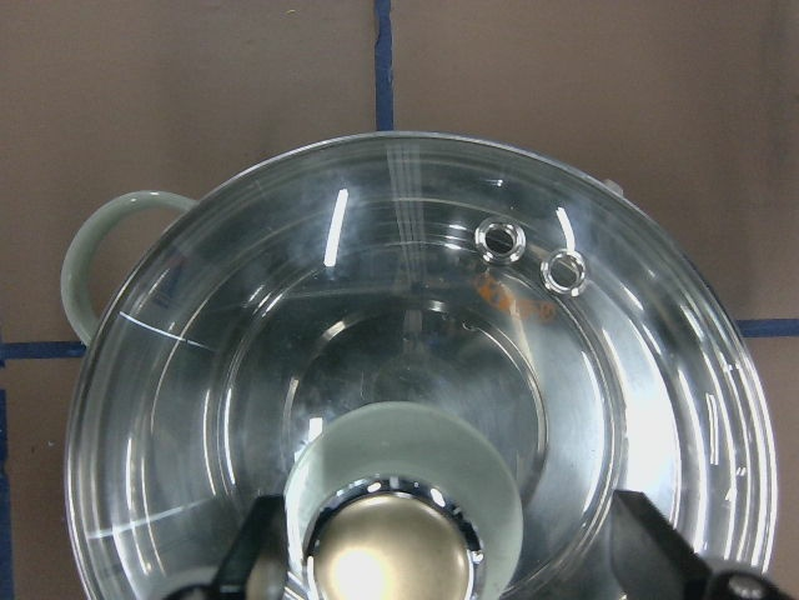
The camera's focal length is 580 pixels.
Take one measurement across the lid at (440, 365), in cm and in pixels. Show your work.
True size ~ 22.6 cm
Edge pixels: (84, 365), (750, 365)
Apparent size = 750 - 84 = 666 px
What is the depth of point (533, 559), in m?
0.28
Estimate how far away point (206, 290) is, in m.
0.22
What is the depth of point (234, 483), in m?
0.26
